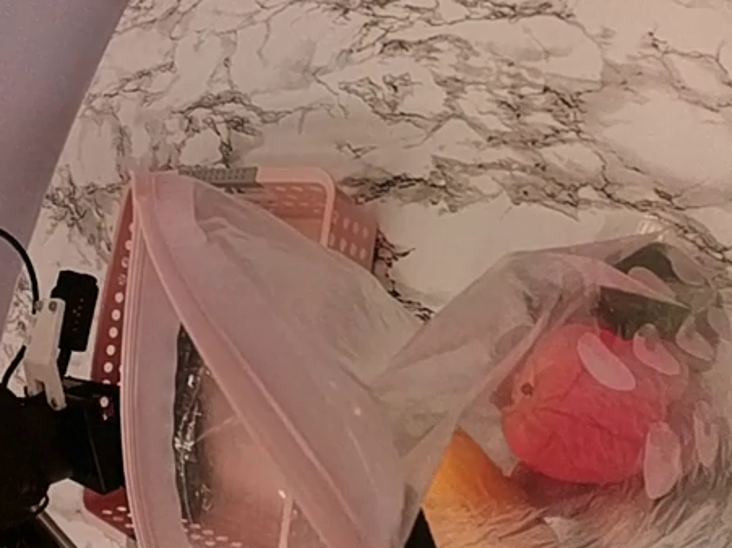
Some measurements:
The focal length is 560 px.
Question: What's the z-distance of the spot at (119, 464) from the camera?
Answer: Depth: 324 millimetres.

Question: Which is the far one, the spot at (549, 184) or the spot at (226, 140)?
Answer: The spot at (226, 140), by depth.

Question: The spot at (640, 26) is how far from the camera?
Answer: 349 millimetres, roughly.

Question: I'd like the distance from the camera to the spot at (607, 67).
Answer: 357 millimetres from the camera.

